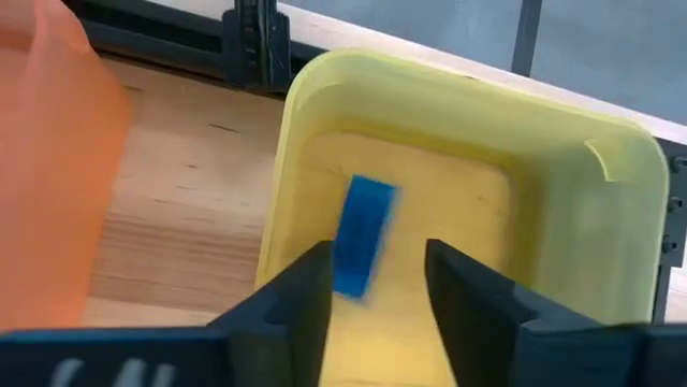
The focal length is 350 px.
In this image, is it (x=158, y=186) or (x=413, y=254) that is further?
(x=413, y=254)

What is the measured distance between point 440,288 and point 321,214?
0.079 m

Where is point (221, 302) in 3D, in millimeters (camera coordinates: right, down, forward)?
(-57, 48, 154)

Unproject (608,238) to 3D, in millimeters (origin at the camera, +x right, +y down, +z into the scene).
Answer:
(102, 17, 136)

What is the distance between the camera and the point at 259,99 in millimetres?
158

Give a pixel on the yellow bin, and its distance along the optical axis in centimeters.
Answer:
(612, 268), 13.4 centimeters

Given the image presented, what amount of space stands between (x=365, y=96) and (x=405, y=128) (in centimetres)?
3.3

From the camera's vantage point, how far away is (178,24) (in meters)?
0.134

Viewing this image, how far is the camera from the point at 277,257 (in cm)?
15.2

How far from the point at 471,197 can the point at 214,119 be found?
0.127 m

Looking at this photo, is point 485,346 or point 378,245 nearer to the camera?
point 485,346

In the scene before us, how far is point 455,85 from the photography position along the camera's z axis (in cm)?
10.8

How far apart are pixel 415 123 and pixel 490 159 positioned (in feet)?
0.160

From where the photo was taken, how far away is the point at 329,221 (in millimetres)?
161

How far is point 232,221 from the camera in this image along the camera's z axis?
0.510 feet

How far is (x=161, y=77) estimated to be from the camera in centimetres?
14.9

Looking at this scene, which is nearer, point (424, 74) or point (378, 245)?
point (424, 74)

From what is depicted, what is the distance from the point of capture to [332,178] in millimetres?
160
